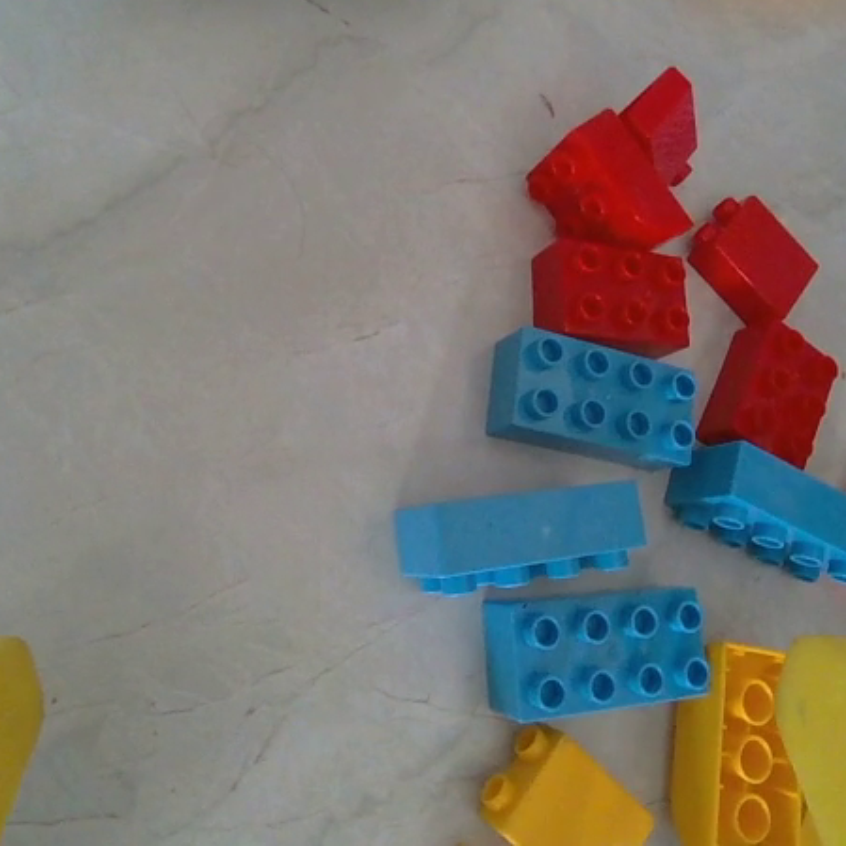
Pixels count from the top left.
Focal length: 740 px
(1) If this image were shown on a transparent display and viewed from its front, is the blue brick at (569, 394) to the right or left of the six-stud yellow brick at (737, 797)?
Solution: Left
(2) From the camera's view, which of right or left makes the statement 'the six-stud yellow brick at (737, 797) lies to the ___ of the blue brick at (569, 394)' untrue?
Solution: Left
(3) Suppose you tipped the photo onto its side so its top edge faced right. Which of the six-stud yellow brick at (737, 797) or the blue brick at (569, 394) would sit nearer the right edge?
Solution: The blue brick
